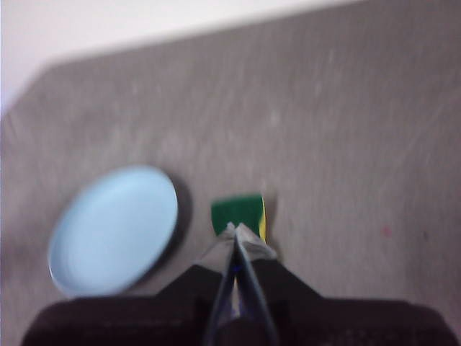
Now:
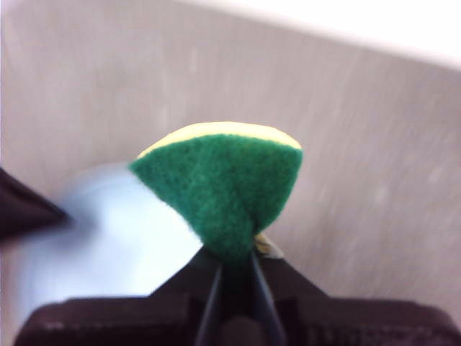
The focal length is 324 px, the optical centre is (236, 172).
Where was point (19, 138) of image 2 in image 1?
[28, 179]
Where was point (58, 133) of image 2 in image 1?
[51, 167]
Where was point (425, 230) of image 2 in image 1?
[306, 131]
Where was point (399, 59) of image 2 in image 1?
[290, 10]
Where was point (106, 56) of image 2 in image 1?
[75, 104]
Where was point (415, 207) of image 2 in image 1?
[300, 118]
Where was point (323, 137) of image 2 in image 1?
[231, 95]
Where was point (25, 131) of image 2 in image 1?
[31, 173]
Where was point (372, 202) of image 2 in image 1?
[267, 127]
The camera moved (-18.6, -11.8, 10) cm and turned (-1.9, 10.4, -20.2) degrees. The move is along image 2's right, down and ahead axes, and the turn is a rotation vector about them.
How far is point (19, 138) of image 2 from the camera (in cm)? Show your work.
Match in image 1: (28, 179)
Lens distortion: small
Without the rotation = (28, 179) rotated by (1.9, -10.4, 20.2) degrees = (-52, 74)
Shift in x = -52 - 19 = -71 px
Pixels from centre = -52 - 236 = -288 px
Depth = (focal length × move right - pixels from centre × move ahead) / shift = (324 × (-18.6) - (-288) × 10) / (-71) = (-6026.4 - (-2880)) / (-71) = -3146.4 / (-71) = 44.3 cm
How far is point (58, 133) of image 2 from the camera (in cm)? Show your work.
Match in image 1: (51, 167)
Lens distortion: small
Without the rotation = (51, 167) rotated by (1.9, -10.4, 20.2) degrees = (-19, 71)
Shift in x = -19 - 58 = -77 px
Pixels from centre = -19 - 236 = -255 px
Depth = (focal length × move right - pixels from centre × move ahead) / shift = (324 × (-18.6) - (-255) × 10) / (-77) = (-6026.4 - (-2550)) / (-77) = -3476.4 / (-77) = 45.1 cm
